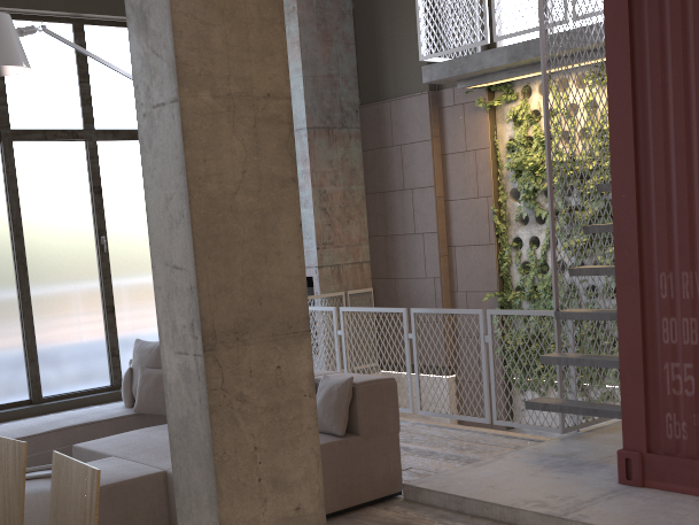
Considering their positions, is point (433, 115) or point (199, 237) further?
point (433, 115)

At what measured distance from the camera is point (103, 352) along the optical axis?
1143 cm

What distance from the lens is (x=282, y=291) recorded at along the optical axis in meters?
4.08

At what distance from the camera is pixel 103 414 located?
7.75 metres

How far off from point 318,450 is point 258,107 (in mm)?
1421

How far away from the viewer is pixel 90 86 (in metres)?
11.4

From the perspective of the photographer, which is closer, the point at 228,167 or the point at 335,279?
the point at 228,167

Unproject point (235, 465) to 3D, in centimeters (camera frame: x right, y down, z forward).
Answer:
(-45, 80, 391)

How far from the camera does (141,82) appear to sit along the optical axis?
3.99 meters

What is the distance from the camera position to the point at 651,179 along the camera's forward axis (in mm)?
5708

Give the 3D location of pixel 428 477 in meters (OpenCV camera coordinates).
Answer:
(0.51, 1.39, 6.43)

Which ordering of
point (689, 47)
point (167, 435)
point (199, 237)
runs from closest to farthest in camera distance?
1. point (199, 237)
2. point (689, 47)
3. point (167, 435)

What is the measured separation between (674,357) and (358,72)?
7118 millimetres

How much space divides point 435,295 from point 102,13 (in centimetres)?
482

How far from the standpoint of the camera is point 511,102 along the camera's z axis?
10.6 metres

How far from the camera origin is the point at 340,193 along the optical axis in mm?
11817

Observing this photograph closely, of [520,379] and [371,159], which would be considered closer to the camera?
[520,379]

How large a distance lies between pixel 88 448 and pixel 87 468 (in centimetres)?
413

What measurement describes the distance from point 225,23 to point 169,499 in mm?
2946

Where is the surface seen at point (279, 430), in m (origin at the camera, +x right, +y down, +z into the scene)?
(-0.28, 0.68, 4.05)

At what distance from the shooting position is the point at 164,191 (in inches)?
155

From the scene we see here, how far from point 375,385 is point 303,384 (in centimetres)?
213

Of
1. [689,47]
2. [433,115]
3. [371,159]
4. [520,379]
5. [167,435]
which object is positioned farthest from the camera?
[371,159]
